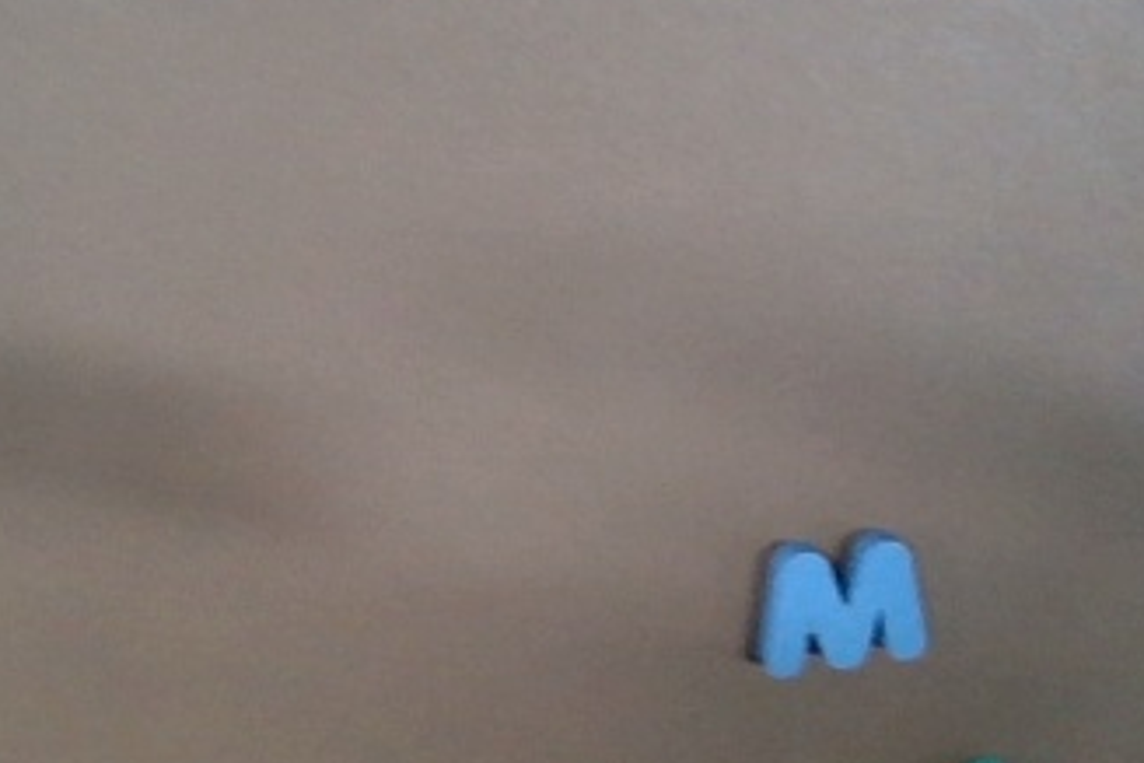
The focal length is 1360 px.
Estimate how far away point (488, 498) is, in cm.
29.9
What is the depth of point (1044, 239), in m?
0.298
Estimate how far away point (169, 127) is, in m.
0.266
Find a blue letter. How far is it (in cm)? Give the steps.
Pixel: (823, 614)
Edges: (762, 614), (917, 591)
Apparent span = sqrt((917 - 762)^2 + (614 - 591)^2) = 157 px
Physical span: about 3.7 cm
Distance from the camera = focal length * physical span / apparent span = 1360 * 3.7 / 157 = 32.1 cm
